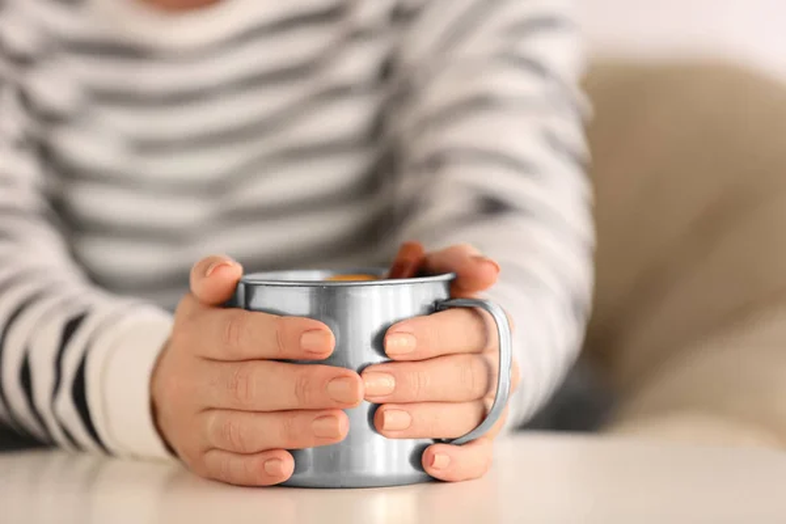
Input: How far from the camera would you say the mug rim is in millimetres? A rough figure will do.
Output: Roughly 549mm from the viewpoint.
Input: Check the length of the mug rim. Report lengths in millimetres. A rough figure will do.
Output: About 87mm, I think.
